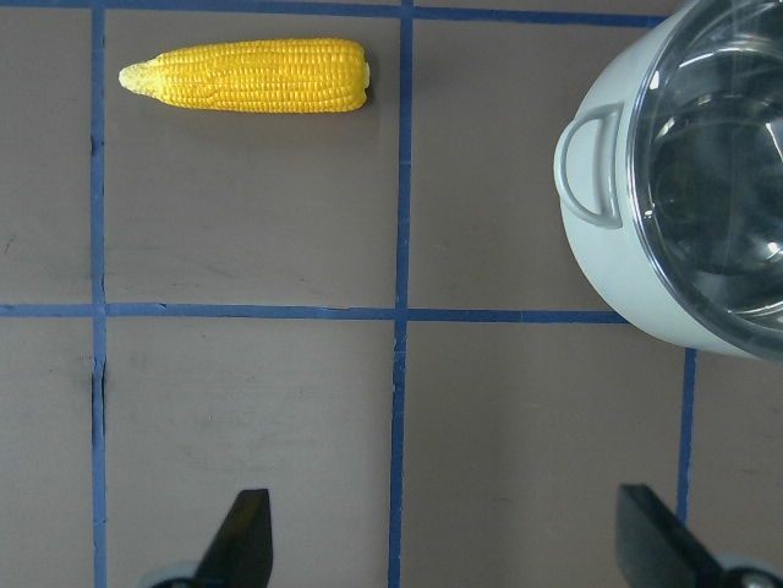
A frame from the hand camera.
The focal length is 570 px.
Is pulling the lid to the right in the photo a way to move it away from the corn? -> Yes.
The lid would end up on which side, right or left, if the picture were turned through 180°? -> Left.
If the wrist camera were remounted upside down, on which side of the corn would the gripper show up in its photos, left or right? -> Left.
